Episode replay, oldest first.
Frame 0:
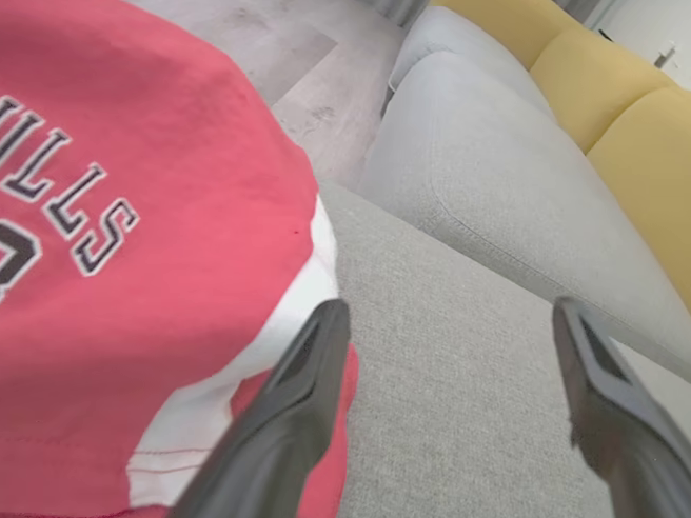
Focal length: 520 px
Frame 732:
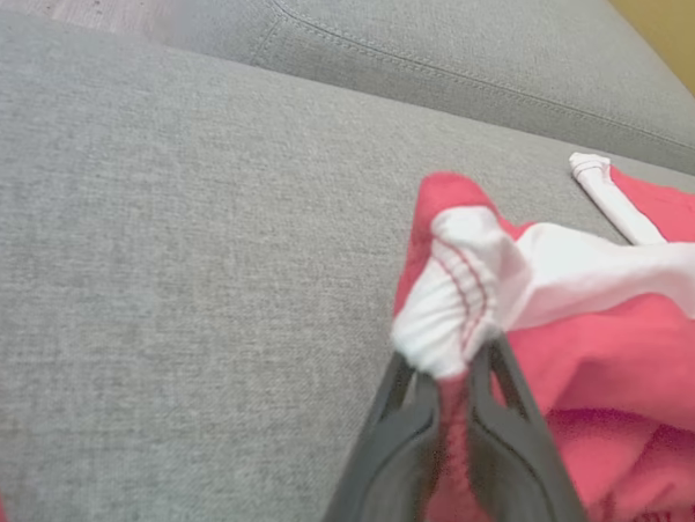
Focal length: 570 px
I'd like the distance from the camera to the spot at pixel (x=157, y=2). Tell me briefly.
Estimated at 1051 millimeters.
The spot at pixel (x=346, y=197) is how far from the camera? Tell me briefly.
208 millimeters.
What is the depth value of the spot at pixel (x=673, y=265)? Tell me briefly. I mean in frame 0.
938 millimeters or so.
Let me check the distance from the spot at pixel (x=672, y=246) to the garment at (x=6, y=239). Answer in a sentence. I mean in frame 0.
My estimate is 1121 millimeters.
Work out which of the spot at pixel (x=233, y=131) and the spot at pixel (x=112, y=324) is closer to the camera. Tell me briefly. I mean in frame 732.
Closer: the spot at pixel (x=112, y=324)
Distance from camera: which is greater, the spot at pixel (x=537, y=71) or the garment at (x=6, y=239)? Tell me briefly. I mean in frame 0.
The spot at pixel (x=537, y=71), I'd say.
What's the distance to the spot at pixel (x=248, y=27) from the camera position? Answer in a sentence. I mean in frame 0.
That's 1761 millimeters.
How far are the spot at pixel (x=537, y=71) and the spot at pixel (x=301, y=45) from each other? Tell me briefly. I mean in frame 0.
About 1176 millimeters.
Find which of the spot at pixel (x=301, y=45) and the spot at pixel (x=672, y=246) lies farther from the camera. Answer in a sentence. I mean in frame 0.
The spot at pixel (x=301, y=45) is further.
